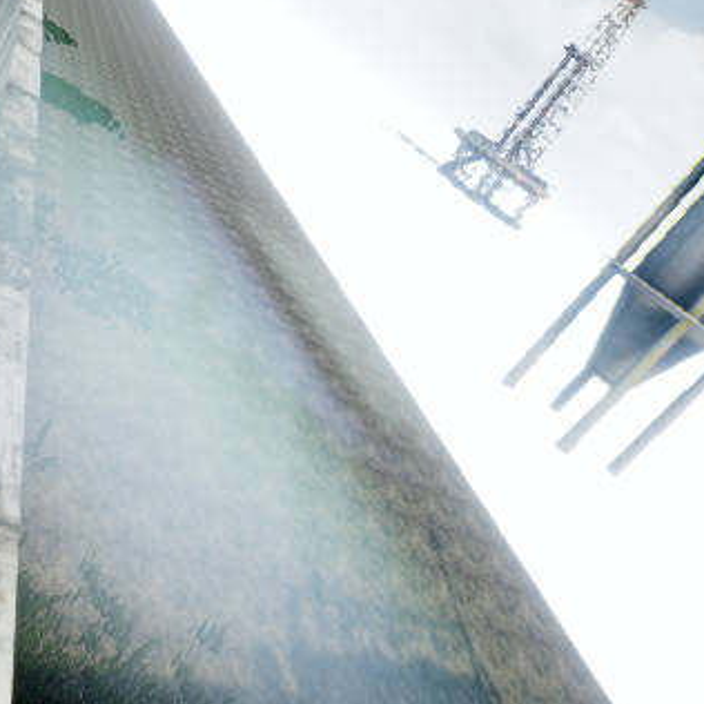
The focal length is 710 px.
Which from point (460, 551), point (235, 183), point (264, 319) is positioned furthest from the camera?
point (235, 183)

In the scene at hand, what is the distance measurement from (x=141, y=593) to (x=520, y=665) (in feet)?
19.9

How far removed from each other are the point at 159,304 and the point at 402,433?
5620mm

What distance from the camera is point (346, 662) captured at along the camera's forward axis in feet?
27.0

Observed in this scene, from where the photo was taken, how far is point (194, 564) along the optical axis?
7834 millimetres

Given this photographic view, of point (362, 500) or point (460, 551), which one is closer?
point (362, 500)

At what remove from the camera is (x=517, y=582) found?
41.7 feet

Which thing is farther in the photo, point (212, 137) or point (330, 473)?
point (212, 137)

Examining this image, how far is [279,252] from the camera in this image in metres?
19.7

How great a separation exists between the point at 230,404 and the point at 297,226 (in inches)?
532

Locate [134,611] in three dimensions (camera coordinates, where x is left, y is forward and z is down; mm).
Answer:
(2106, 6796, 2460)

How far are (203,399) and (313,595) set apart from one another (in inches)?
136

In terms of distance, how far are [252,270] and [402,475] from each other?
660cm

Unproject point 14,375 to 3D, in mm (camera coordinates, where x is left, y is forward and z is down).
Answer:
(1066, 2158, 71)

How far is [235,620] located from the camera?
7583 millimetres

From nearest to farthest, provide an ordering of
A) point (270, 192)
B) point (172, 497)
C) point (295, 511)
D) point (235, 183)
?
1. point (172, 497)
2. point (295, 511)
3. point (235, 183)
4. point (270, 192)

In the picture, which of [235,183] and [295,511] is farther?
[235,183]

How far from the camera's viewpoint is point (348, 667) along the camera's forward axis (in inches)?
323

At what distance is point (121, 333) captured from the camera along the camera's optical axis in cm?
1070

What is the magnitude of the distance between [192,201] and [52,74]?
5.60m

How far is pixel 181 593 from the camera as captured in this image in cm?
737

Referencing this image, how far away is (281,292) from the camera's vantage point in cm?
1707

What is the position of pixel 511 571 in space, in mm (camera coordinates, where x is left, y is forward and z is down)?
(-2681, 12903, 3770)
